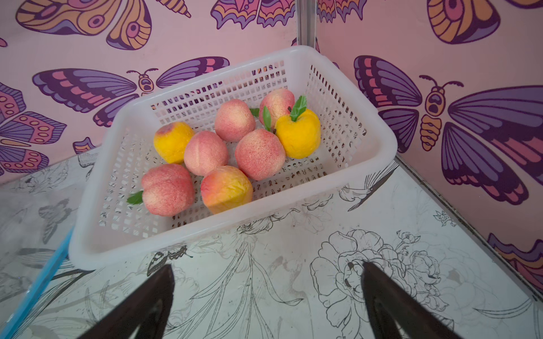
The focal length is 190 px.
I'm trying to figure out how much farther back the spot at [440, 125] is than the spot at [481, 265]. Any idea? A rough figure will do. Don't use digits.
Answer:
five centimetres
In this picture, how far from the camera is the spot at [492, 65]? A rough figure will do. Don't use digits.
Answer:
nineteen centimetres
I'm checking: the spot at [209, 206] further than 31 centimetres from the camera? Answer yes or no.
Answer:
no
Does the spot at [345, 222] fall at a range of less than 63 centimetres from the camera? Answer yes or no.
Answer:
yes
